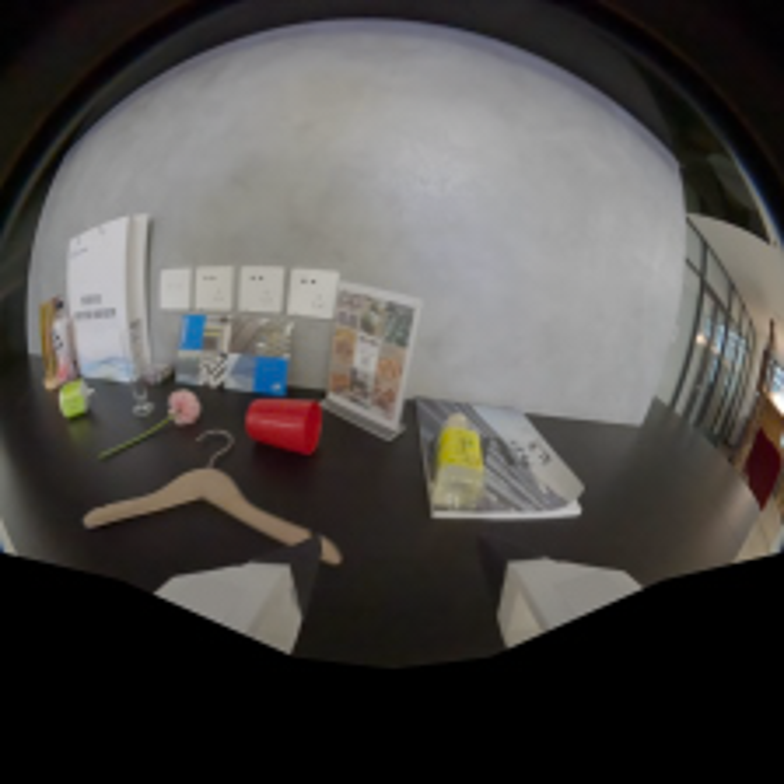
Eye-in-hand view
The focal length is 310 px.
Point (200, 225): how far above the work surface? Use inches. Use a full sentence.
Point (200, 225) is 12.5 inches above the work surface.

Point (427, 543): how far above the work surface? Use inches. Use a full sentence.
Relative to the work surface, the height of point (427, 543) is 0.0 inches.

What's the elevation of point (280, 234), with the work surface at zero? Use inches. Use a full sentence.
Measured up from the work surface, point (280, 234) is at 11.5 inches.

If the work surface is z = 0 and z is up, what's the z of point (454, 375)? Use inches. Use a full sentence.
Measured up from the work surface, point (454, 375) is at 2.5 inches.

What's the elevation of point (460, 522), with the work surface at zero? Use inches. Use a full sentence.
Relative to the work surface, the height of point (460, 522) is 0.0 inches.

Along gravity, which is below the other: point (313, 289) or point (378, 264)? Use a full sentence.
Of point (313, 289) and point (378, 264), point (313, 289) is lower.

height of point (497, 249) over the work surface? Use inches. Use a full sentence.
Point (497, 249) is 12.7 inches above the work surface.

